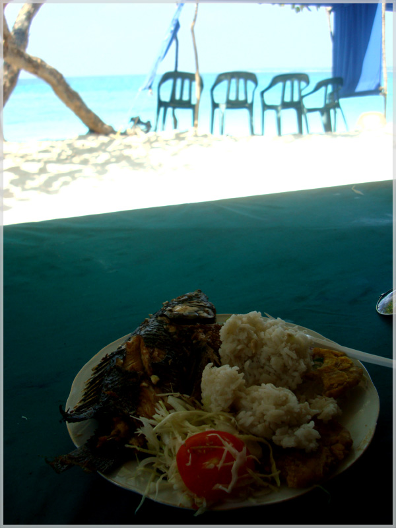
**Question:** Tell me the distance between the camera and the white plate at 351,419. (in m) Reply in plain English.
**Answer:** I'd say 0.446 metres.

**Question:** Tell me the distance between the camera and the shredded cabbage salad. (in m) Reply in plain English.
**Answer:** I'd say 0.437 metres.

**Question:** Tell me the distance between the camera and the plate of food at 218,408. (in m) Reply in plain English.
**Answer:** I'd say 0.439 metres.

**Question:** Tell me the distance between the camera and the tomato slice. (in m) Reply in plain English.
**Answer:** I'd say 0.392 metres.

**Question:** Tell me the distance between the camera and the fried whole fish. (in m) Reply in plain English.
**Answer:** I'd say 0.472 metres.

